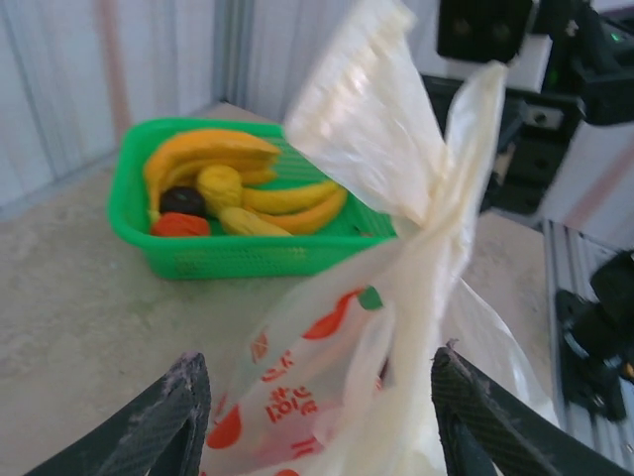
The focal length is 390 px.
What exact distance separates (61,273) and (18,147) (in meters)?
0.200

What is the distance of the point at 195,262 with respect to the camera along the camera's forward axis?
1.444 ft

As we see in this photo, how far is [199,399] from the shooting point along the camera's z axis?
89 millimetres

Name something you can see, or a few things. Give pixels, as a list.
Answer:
- plastic bag [327,388]

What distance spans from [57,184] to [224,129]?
0.266 metres

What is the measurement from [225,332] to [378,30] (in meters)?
0.380

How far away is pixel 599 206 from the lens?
0.716 meters

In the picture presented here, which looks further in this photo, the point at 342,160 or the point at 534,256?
the point at 534,256

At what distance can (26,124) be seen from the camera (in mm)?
508

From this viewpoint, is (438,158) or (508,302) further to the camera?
(508,302)

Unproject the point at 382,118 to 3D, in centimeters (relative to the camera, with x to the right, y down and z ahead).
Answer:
(2.3, -3.9, 13.0)

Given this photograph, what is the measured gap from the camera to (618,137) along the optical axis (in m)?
0.646

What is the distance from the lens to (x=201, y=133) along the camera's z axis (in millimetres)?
517

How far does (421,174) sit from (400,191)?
1.3cm

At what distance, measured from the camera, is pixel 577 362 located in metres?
0.497

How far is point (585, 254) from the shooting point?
700mm

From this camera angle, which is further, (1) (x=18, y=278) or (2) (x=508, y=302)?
(2) (x=508, y=302)

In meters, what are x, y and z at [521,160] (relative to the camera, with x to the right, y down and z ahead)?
(0.119, -0.043, 0.218)
